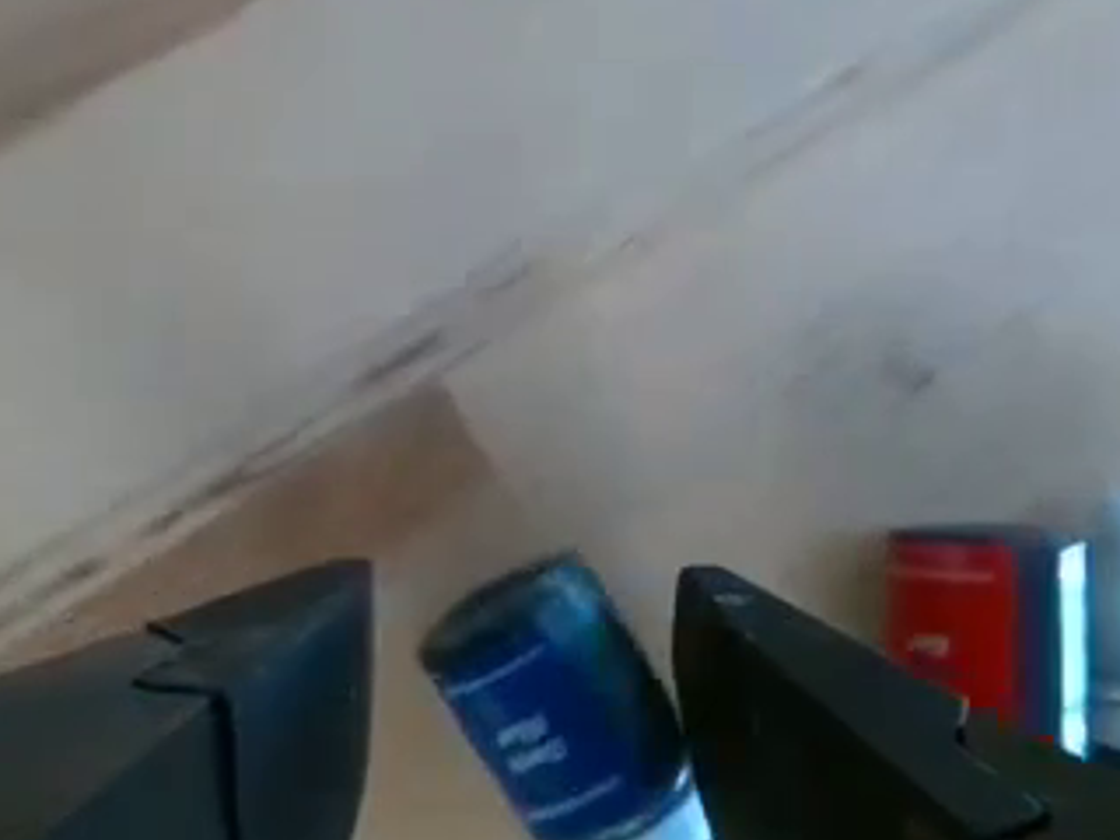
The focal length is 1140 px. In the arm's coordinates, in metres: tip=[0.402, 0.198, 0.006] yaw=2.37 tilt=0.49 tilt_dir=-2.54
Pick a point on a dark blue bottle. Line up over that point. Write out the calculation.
Dark blue bottle: pixel (547, 712)
Spot straight below the gripper: (543, 606)
Offset right in the image: about -0.001 m
Offset up in the image: about -0.009 m
Image right, in the arm's axes = (cos(yaw), sin(yaw)) = (cos(2.37), sin(2.37)) = (-0.717, 0.697)
Image up, in the arm's axes = (-sin(yaw), cos(yaw)) = (-0.697, -0.717)
Move = offset right * image right + offset up * image up = -0.001 * (-0.717, 0.697) + (-0.009) * (-0.697, -0.717) = (0.007, 0.006) m
Target = tip + move = (0.402, 0.198) + (0.007, 0.006) = (0.409, 0.204) m
Length of the move = sqrt(0.007^2 + 0.006^2) = 0.009 m
Lined up before moving (within 0.02 m)? 0.009 < 0.02, so yes
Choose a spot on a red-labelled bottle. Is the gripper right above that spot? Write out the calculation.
Red-labelled bottle: pixel (988, 624)
Spot straight below the gripper: (543, 606)
Offset right in the image: about 0.043 m
Offset up in the image: about -0.003 m
Image right, in the arm's axes = (cos(yaw), sin(yaw)) = (cos(2.37), sin(2.37)) = (-0.717, 0.697)
Image up, in the arm's axes = (-sin(yaw), cos(yaw)) = (-0.697, -0.717)
Move = offset right * image right + offset up * image up = 0.043 * (-0.717, 0.697) + (-0.003) * (-0.697, -0.717) = (-0.029, 0.032) m
Target = tip + move = (0.402, 0.198) + (-0.029, 0.032) = (0.373, 0.230) m
Length of the move = sqrt((-0.029)^2 + 0.032^2) = 0.043 m
Lined up (within 0.02 m)? 0.043 >= 0.02, so no
